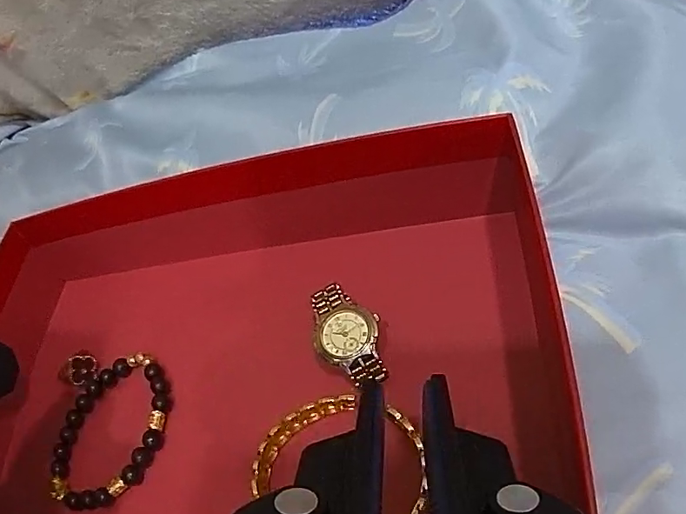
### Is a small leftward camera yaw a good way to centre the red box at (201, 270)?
Yes.

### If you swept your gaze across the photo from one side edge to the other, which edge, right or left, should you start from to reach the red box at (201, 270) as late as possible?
Right.

